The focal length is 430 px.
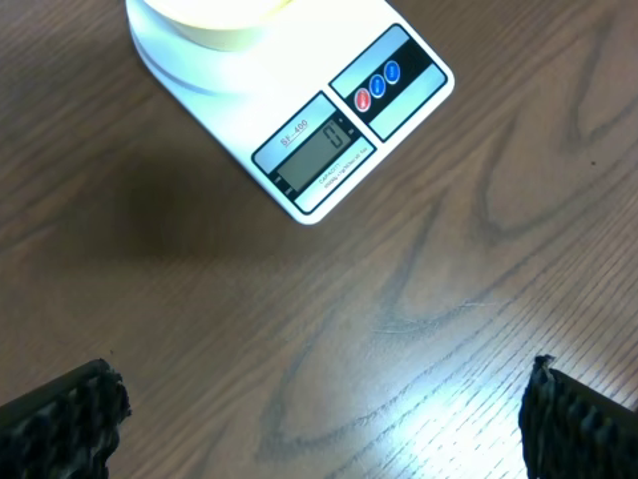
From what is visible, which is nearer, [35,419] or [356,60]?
[35,419]

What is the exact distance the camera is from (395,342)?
0.292m

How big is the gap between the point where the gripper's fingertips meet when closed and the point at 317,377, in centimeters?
20.3

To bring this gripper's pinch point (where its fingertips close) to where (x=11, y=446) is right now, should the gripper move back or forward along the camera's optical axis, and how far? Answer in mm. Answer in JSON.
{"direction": "back", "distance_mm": 28}

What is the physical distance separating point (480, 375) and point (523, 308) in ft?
0.181

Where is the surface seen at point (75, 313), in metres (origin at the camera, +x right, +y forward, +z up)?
(-0.166, 0.295, -0.050)

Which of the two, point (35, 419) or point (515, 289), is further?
point (515, 289)

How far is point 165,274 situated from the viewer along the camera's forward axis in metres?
0.298

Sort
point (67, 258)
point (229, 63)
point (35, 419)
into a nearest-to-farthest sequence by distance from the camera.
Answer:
point (35, 419) < point (229, 63) < point (67, 258)

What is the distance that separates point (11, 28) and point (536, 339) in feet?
1.443

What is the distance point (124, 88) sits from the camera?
31.5cm

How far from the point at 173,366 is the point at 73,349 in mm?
69

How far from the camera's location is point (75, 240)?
30.1 cm

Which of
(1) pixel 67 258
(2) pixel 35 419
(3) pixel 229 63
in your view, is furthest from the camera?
(1) pixel 67 258

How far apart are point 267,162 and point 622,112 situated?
10.37 inches

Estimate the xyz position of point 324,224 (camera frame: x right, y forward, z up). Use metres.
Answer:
(0.004, 0.302, 0.011)

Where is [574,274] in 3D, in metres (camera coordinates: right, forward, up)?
(0.180, 0.298, -0.025)

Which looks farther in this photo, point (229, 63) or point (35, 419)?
point (229, 63)

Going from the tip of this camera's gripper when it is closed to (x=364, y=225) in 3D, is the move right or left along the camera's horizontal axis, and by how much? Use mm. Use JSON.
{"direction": "right", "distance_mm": 31}

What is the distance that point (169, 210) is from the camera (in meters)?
0.303

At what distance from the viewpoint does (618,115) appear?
12.28 inches

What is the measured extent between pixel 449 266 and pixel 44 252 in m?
0.281

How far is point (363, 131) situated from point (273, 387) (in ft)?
0.600

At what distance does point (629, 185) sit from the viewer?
1.002 ft

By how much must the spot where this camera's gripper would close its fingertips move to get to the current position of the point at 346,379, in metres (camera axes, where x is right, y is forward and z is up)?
(0.018, 0.194, -0.060)

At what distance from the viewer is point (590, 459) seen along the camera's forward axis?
3.06 inches

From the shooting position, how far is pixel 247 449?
284 millimetres
